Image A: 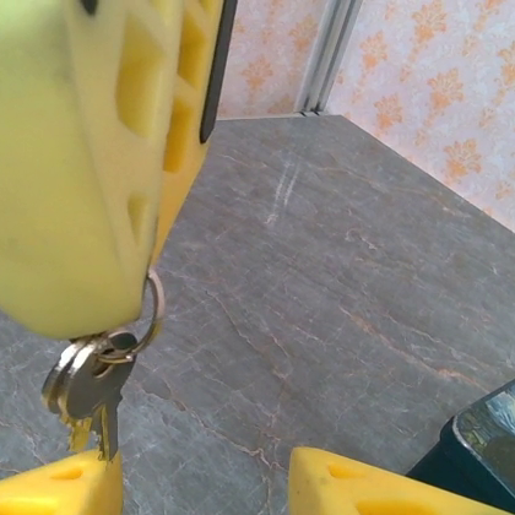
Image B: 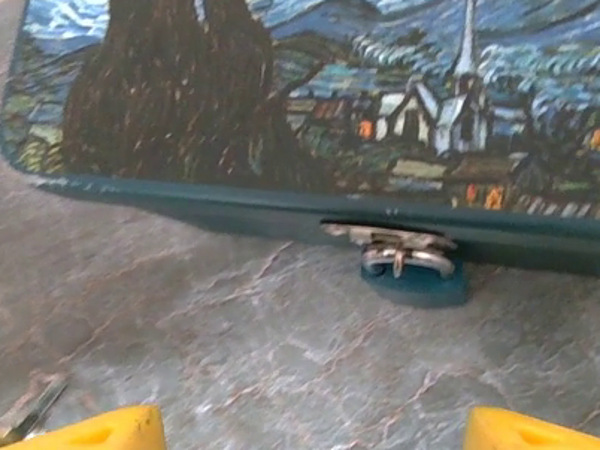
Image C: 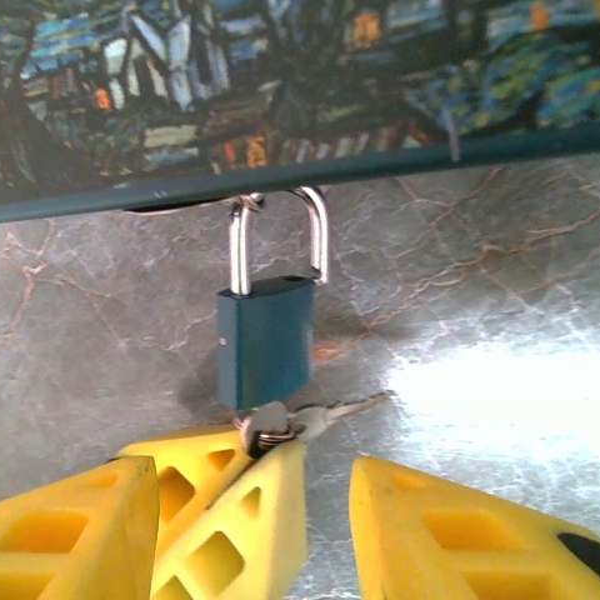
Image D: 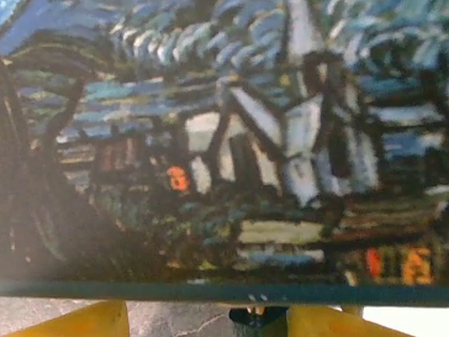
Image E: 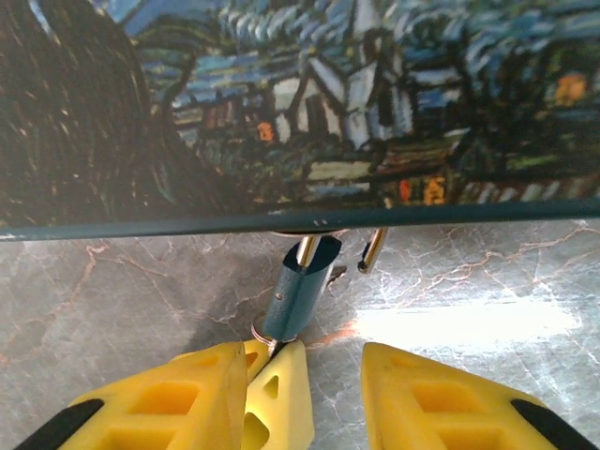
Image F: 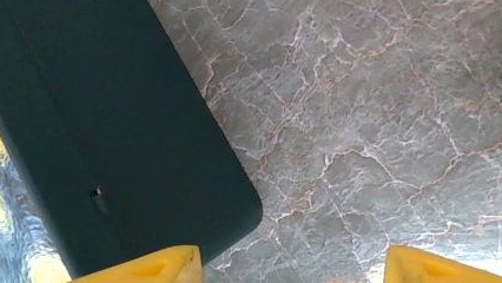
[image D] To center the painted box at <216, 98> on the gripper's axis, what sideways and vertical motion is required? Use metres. 0.000 metres right, 0.055 metres up
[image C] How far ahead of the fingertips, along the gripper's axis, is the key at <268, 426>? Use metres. approx. 0.019 metres
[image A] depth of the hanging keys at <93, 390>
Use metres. approx. 0.069 metres
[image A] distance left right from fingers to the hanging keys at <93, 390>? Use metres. 0.016 metres left
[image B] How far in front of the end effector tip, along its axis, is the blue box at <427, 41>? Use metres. approx. 0.032 metres
